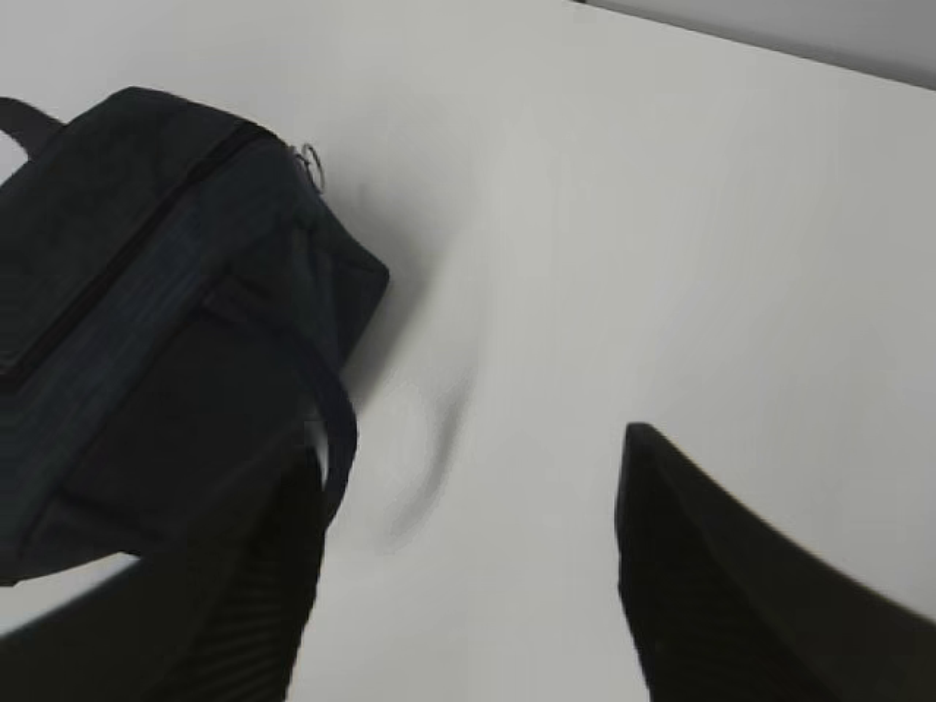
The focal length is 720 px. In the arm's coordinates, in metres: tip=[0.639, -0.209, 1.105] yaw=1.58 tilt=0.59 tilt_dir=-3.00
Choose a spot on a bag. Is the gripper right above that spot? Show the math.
Bag: at (190, 299)
Spot straight below the gripper: (502, 446)
Error right in the picture ≈ -0.124 m
Error up in the picture ≈ 0.064 m
Picture right, in the arm's axes = (cos(yaw), sin(yaw)) = (cos(1.58), sin(1.58)) = (-0.009, 1.000)
Picture up, in the arm's axes = (-sin(yaw), cos(yaw)) = (-1.000, -0.009)
Move = error right · picture right + error up · picture up = -0.124 · (-0.009, 1.000) + 0.064 · (-1.000, -0.009) = (-0.063, -0.125) m
New position = tip + move = (0.639, -0.209) + (-0.063, -0.125) = (0.576, -0.334) m
Distance to move = √((-0.063)² + (-0.125)²) = 0.140 m
Lined up (within 0.02 m)? 0.140 ≥ 0.02, so no
